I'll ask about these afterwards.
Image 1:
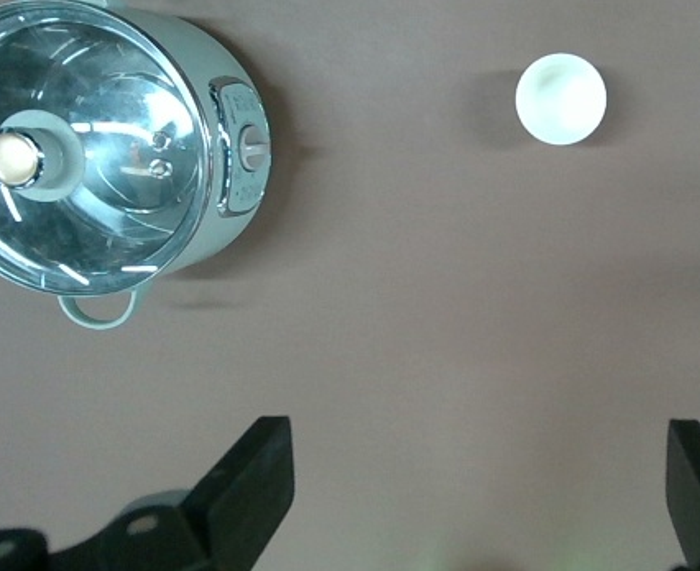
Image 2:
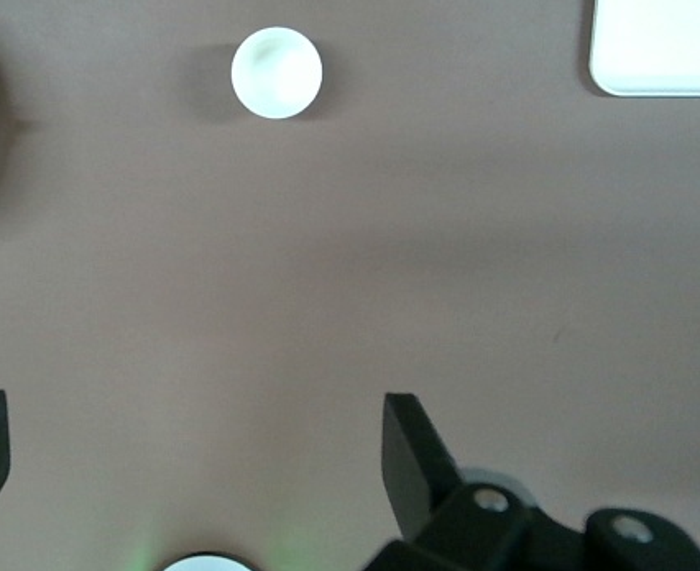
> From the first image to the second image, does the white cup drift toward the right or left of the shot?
left
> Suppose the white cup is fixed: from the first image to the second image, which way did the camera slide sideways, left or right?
right
